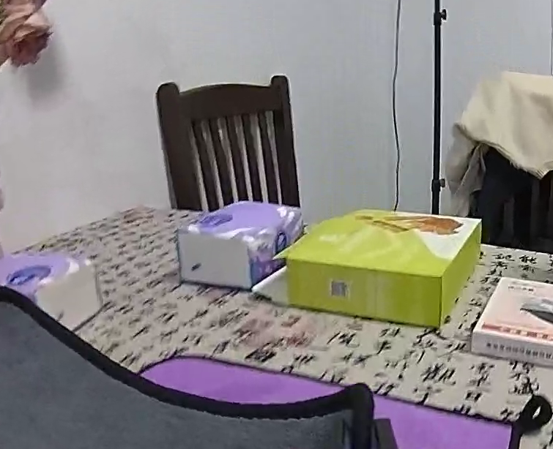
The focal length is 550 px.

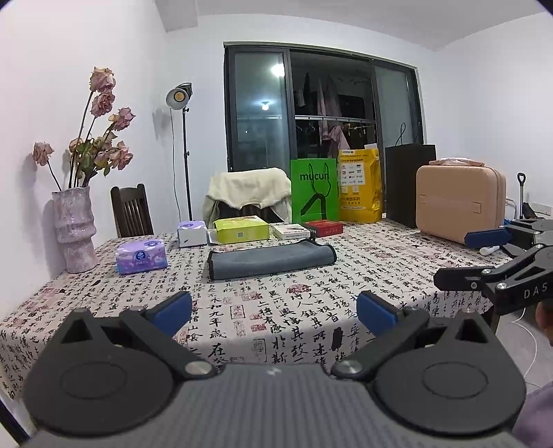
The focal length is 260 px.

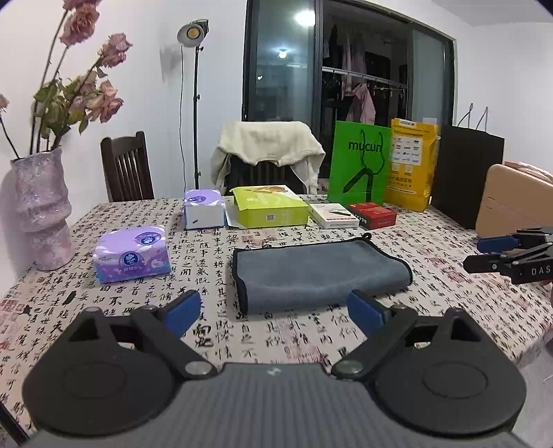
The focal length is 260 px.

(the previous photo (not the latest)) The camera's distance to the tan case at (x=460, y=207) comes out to 61.1 cm.
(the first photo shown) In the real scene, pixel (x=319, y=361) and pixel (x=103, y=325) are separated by 23.1 cm, point to point.
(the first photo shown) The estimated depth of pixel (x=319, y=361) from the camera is 42.8 cm.
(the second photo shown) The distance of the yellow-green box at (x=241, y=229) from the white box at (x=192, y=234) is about 16.2 cm.
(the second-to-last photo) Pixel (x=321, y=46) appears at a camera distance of 224.3 cm.
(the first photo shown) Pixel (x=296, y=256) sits 52.5 cm from the camera.
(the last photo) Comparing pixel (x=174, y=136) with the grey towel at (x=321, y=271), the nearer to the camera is the grey towel at (x=321, y=271).
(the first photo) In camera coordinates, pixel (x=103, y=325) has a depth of 52.4 cm.
